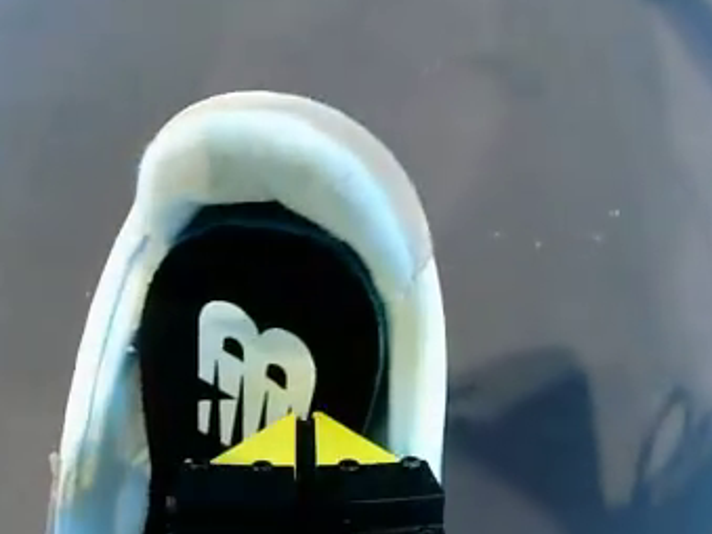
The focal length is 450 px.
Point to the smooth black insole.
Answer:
(250, 310)

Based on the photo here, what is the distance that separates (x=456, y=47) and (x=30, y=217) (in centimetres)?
22.6

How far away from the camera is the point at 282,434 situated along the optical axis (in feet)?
0.32

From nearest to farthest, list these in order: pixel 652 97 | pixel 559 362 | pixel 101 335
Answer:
1. pixel 101 335
2. pixel 559 362
3. pixel 652 97

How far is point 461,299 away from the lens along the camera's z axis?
18.3 cm

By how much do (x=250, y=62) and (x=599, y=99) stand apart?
0.19m

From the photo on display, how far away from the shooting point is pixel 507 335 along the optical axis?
183 millimetres

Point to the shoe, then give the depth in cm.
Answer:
(103,427), 8.6 cm

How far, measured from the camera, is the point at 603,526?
0.577ft

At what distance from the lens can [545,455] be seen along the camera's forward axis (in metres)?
0.18

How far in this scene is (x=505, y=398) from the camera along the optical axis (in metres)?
0.18

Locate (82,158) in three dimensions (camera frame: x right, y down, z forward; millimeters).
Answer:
(-126, -50, 174)

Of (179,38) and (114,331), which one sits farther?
(179,38)

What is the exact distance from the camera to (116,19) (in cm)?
18.5

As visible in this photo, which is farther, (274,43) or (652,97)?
(652,97)

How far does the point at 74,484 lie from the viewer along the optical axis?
0.08 meters

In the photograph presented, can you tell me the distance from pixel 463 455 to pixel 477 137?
0.14 meters

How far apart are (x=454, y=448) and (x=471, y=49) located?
18.8cm

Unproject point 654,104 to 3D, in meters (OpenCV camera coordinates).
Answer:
(0.184, -0.094, 0.212)
